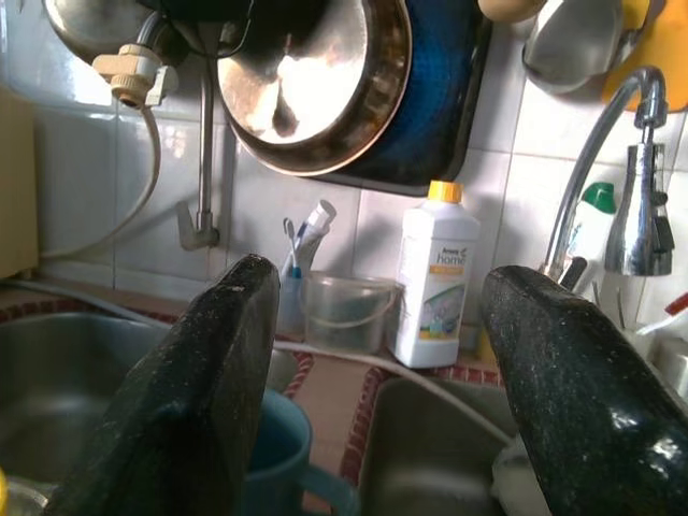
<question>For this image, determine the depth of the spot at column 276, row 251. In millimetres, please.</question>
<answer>Estimated at 641 mm.</answer>
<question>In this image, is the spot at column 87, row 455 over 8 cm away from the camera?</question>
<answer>No</answer>
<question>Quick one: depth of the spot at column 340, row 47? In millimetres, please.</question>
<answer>The camera is 492 mm from the spot at column 340, row 47.</answer>
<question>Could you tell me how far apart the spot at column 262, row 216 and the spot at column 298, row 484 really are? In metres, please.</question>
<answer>Around 0.475 m, point to point.</answer>
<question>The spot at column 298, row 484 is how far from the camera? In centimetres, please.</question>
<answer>That's 20.1 cm.</answer>
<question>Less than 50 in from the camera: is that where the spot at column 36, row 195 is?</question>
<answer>Yes</answer>
